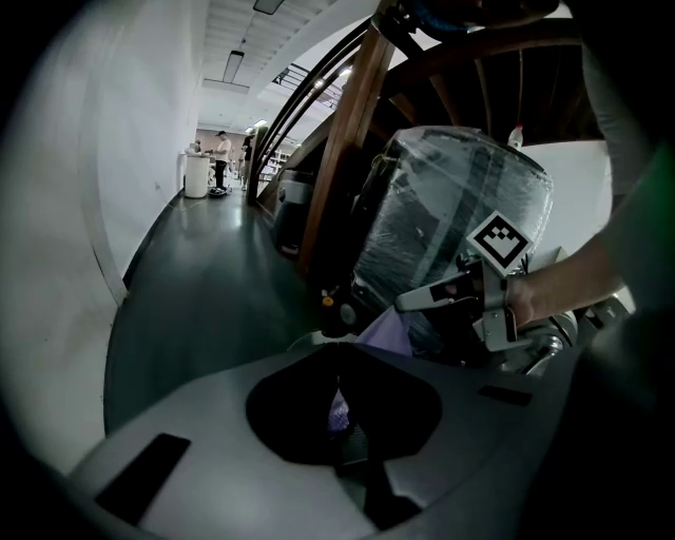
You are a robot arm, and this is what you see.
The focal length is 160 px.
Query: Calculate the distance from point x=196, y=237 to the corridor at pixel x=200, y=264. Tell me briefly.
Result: The distance separating point x=196, y=237 and the corridor at pixel x=200, y=264 is roughly 45.8 cm.
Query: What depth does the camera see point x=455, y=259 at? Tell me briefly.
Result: Point x=455, y=259 is at a depth of 46.5 cm.
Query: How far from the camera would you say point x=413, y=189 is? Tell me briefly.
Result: The camera is separated from point x=413, y=189 by 52.2 cm.
